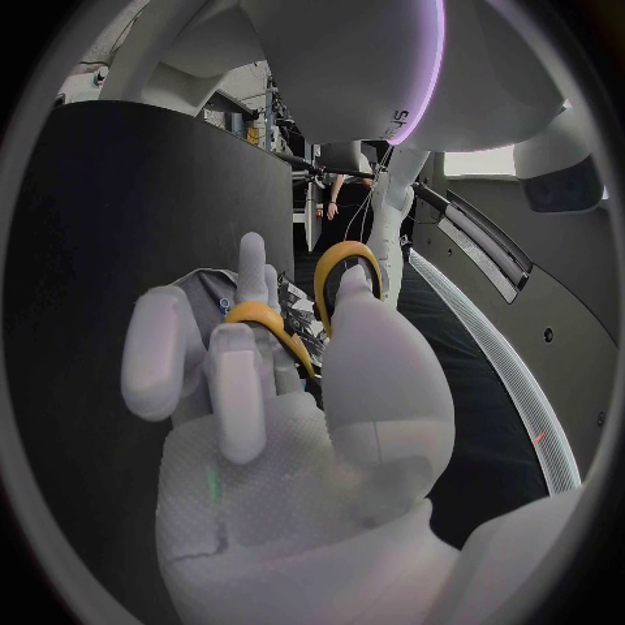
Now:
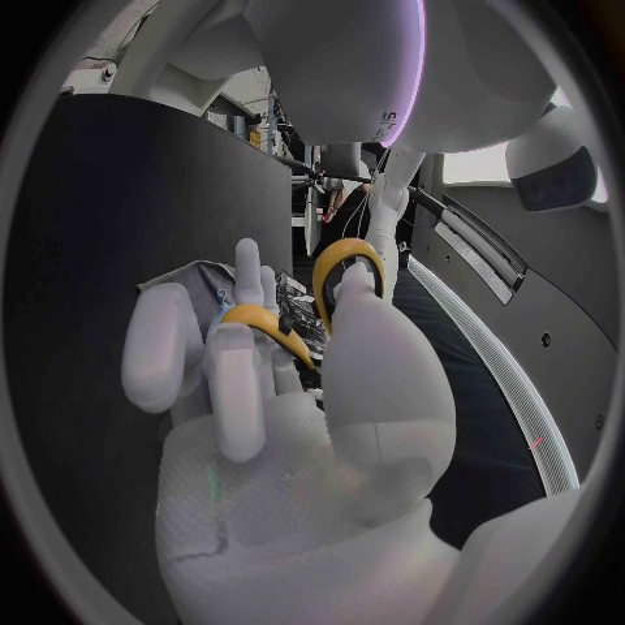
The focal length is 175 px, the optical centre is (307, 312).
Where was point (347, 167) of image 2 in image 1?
[347, 161]
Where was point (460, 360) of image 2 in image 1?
[463, 354]
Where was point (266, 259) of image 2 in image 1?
[269, 258]
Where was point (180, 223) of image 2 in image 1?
[178, 231]
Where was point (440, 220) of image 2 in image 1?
[444, 216]
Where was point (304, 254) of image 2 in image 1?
[305, 250]
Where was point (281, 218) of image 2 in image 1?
[282, 216]
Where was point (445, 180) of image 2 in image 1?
[446, 172]
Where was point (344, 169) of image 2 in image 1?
[344, 164]
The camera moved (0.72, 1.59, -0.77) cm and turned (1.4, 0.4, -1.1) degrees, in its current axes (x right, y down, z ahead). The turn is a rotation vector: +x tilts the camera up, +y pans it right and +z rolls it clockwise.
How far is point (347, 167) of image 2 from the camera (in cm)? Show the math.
In image 1: (347, 161)
Lens distortion: too large to triangulate
Depth ≈ 115.6 cm
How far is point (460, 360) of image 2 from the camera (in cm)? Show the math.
In image 1: (463, 354)
Lens distortion: too large to triangulate
Depth ≈ 115.5 cm
